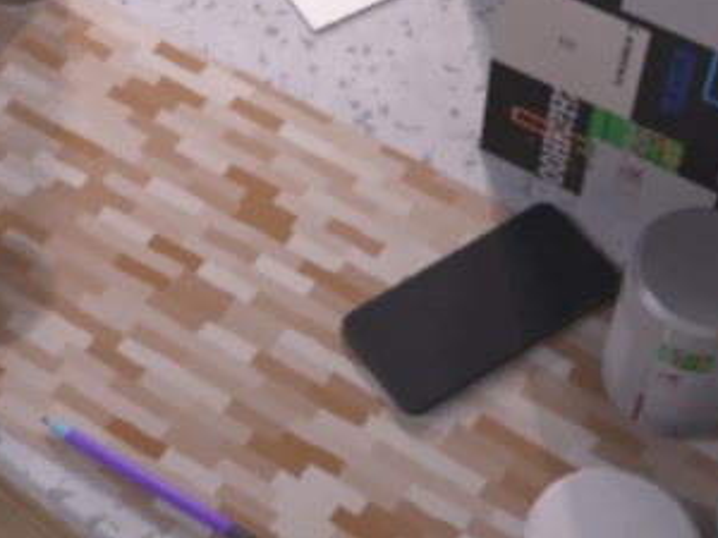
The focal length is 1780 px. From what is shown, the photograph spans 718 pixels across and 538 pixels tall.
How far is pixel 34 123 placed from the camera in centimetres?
103.0

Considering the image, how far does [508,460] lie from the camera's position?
0.923 metres

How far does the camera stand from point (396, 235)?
3.259ft

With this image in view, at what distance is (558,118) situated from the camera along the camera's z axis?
964mm

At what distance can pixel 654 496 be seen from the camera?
87.6 cm

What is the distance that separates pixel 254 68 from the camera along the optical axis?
1.055m

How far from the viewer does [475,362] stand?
0.943 meters
